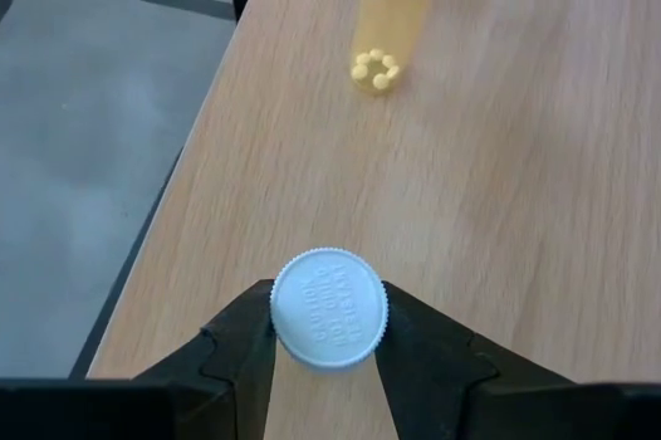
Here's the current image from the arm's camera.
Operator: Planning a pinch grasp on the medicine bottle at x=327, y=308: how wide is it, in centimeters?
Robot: I'd estimate 2.5 cm.
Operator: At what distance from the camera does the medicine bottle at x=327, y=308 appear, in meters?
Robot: It's 0.086 m away.
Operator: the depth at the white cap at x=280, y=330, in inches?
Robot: 3.3 in.
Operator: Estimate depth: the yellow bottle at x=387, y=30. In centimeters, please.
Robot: 15.2 cm or so.
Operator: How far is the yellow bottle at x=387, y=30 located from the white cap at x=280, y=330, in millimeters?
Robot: approx 123 mm
